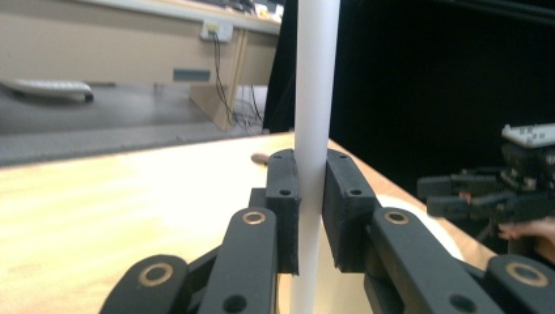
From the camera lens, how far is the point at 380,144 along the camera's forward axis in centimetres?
139.8

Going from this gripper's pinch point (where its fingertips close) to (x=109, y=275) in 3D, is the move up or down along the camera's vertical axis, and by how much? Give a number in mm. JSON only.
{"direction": "down", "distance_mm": 121}

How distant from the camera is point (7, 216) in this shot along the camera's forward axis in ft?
1.092

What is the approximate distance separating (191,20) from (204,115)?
71.9cm

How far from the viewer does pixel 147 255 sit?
33.7cm

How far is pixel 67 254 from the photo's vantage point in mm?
313

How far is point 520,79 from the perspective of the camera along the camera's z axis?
3.085 ft

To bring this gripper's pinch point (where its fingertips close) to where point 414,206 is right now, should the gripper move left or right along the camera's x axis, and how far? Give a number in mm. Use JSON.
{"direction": "right", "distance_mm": 266}

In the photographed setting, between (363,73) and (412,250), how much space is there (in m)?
1.493

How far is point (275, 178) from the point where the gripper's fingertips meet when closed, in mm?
29

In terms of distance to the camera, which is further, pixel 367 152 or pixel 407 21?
pixel 367 152

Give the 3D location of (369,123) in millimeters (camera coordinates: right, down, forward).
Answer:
(463, -169, 1429)

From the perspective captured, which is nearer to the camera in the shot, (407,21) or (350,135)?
(407,21)

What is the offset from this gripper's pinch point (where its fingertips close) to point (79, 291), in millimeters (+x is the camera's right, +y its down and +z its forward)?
(-210, 128, 171)

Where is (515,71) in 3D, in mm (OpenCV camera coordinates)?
(798, -289, 947)

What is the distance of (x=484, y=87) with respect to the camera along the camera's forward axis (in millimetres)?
1021

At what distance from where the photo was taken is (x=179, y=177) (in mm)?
472

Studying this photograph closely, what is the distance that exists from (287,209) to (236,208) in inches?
14.96

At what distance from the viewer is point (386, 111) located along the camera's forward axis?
4.421 ft

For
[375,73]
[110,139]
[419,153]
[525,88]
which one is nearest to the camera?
[525,88]

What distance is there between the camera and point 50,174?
15.93 inches

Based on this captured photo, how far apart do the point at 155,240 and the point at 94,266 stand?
0.068 meters

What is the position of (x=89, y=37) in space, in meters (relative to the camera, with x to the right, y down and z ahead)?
(-0.809, -0.517, 1.212)

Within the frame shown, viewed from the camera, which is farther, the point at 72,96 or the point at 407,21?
the point at 72,96

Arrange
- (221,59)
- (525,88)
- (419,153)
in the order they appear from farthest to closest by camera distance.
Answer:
(221,59) > (419,153) > (525,88)

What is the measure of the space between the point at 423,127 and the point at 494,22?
43.3cm

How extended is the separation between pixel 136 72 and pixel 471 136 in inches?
59.46
